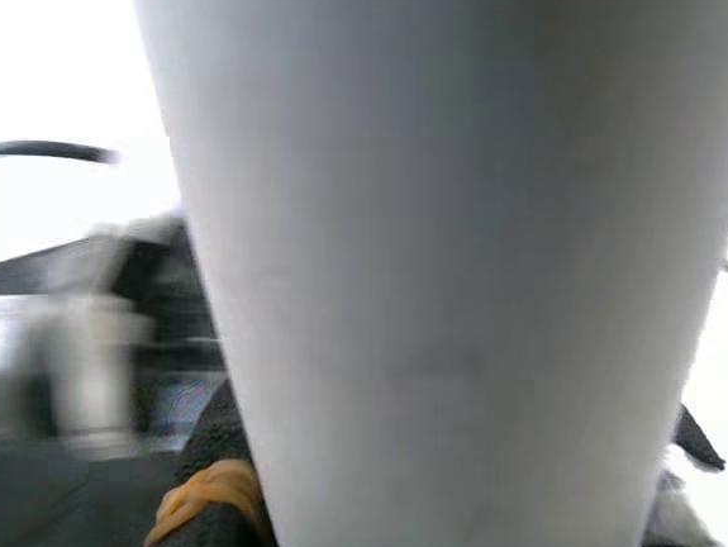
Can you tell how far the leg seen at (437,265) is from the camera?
4.9cm
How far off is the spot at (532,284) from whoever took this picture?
4.9cm
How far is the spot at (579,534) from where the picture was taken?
6.1cm
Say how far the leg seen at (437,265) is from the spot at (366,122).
1.5cm
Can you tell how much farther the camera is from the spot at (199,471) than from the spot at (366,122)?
2.3cm
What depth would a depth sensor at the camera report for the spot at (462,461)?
5.5cm
